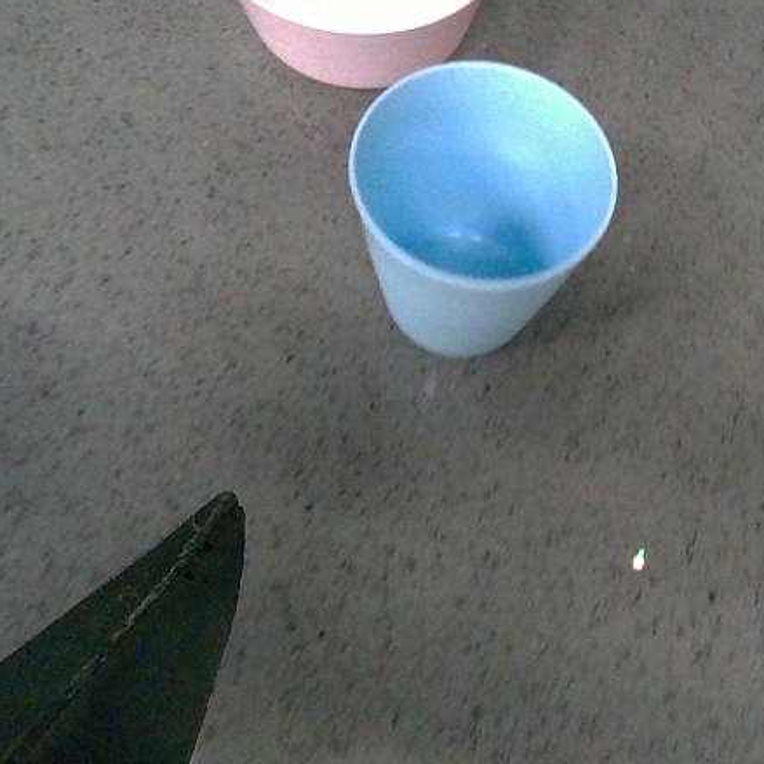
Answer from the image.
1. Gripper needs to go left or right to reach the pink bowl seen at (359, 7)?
left
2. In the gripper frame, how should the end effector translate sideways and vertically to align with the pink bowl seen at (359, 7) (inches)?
2.5 inches left; 1.9 inches up
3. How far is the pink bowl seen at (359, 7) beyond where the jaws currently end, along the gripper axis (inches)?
roughly 11.7 inches
